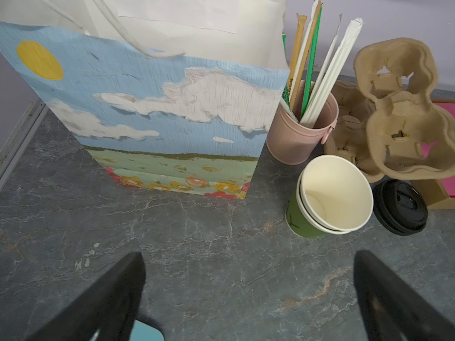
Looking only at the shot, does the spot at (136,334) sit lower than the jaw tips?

yes

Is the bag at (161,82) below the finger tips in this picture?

no

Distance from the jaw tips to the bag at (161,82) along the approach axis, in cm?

10.9 centimeters

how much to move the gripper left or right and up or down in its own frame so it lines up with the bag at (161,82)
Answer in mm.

61 millimeters left, then 47 millimeters up

